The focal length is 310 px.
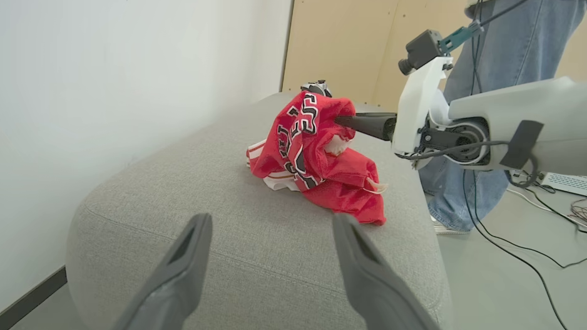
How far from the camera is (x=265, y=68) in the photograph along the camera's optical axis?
1.765m

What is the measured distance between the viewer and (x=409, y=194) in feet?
1.878

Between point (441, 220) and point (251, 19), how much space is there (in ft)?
3.881

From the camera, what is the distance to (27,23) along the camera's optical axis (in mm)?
527

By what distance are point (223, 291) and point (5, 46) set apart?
561mm

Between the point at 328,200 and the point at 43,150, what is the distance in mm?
591

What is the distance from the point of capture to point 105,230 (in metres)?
0.398

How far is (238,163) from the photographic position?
0.538 metres

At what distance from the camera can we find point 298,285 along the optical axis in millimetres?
359

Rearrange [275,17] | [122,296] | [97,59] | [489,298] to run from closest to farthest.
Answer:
[122,296], [97,59], [489,298], [275,17]

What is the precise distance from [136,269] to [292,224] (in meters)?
0.221

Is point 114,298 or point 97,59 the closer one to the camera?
point 114,298

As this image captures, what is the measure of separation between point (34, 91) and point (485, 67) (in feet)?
3.806

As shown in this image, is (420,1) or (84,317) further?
(420,1)

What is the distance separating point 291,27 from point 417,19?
29.27 inches

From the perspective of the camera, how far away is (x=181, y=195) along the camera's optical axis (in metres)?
0.436

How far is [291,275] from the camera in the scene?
0.364 m

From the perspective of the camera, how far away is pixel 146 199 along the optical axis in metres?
0.425

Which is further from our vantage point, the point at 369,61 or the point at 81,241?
the point at 369,61

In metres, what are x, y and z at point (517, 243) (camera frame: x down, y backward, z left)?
(0.311, -1.197, -0.893)

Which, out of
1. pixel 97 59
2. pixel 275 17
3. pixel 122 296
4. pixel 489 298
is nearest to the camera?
pixel 122 296

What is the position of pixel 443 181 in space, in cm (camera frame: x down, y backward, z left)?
(6.3, -116.7, -56.5)

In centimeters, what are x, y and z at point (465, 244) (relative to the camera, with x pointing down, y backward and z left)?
(30.0, -113.7, -64.9)
